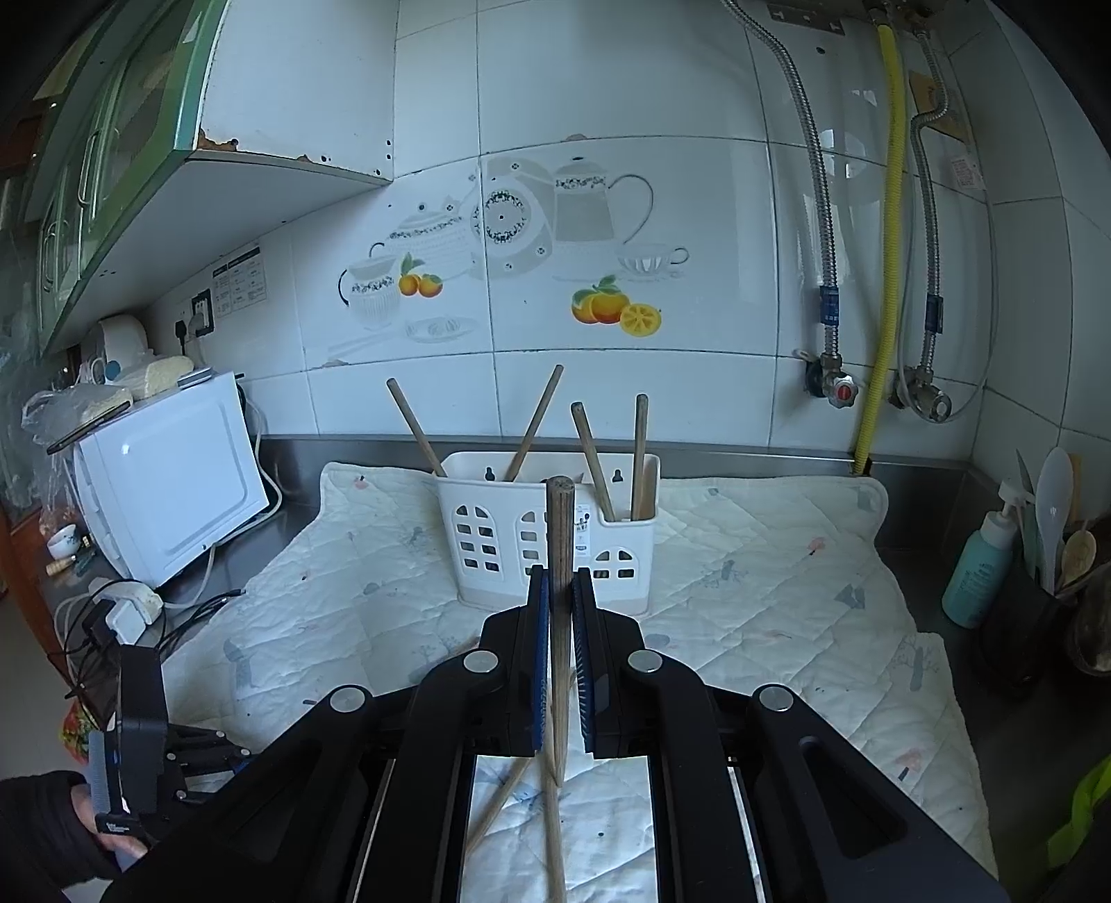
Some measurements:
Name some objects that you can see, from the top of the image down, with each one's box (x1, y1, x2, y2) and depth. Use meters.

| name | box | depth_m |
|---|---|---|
| white plastic basket | [435, 452, 659, 615] | 0.368 |
| white quilted mat | [164, 463, 995, 903] | 0.410 |

